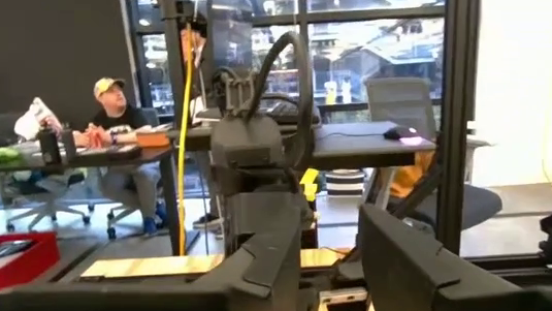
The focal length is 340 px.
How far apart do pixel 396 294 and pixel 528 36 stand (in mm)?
3615

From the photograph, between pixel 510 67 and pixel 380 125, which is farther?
pixel 510 67

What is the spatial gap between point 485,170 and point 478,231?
1.086 m

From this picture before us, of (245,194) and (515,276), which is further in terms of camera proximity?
(515,276)

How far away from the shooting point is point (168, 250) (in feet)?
7.445

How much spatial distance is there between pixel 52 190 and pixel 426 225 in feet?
9.132

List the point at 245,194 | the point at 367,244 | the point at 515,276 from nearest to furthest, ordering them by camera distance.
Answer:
the point at 367,244 < the point at 245,194 < the point at 515,276

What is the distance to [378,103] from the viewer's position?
1803 mm

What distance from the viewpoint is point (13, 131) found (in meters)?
2.798

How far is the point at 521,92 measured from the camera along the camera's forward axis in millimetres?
2861

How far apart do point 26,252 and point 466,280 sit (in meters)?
2.557

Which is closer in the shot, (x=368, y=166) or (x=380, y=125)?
(x=368, y=166)

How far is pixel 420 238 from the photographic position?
3.10 inches

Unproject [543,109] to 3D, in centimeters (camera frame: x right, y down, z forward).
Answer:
(236.6, -41.2, 282.8)

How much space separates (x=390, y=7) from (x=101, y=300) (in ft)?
12.017

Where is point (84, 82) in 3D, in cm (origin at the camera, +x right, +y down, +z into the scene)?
(-168.5, -64.3, 302.6)

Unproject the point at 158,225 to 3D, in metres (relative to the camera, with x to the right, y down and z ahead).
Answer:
(-0.897, 0.539, 2.580)

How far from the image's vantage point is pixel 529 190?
9.358 ft

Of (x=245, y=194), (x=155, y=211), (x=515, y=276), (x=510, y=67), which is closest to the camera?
(x=245, y=194)

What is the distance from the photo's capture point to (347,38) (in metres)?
3.314

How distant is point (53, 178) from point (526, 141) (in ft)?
13.342

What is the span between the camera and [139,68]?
3.126m

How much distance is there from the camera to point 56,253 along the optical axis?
7.343 ft
